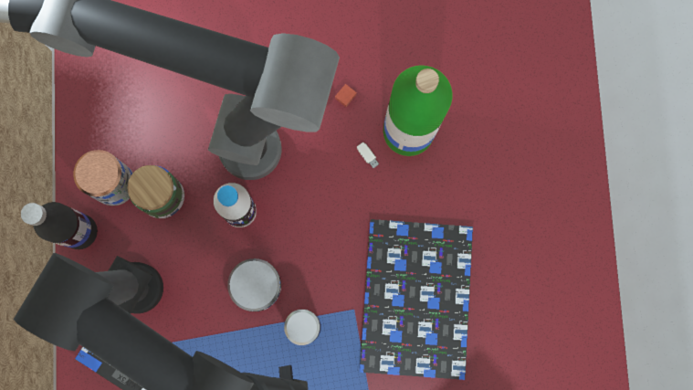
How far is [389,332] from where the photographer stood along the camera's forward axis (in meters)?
1.417

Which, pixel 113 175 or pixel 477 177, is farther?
pixel 477 177

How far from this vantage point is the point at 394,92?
1.250m

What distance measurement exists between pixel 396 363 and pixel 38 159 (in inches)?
44.02

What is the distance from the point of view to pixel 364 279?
57.02 inches

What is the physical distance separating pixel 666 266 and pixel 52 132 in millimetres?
1573

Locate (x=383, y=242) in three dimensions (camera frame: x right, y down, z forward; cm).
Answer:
(6.2, 7.8, 143.9)

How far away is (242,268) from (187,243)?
4.35 inches

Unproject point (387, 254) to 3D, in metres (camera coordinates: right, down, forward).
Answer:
(0.068, 0.098, 1.436)

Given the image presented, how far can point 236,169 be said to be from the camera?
1.438 meters

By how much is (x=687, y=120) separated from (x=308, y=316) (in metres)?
1.363

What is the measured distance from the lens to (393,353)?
1412 mm

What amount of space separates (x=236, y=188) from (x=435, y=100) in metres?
0.334

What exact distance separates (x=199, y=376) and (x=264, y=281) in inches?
23.98

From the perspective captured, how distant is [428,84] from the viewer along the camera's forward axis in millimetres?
1179

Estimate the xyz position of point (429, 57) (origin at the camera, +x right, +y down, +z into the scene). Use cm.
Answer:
(14.4, -23.7, 150.7)

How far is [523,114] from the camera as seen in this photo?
1.494 m

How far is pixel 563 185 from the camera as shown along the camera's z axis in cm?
147.6

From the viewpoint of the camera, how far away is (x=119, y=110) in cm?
148.6
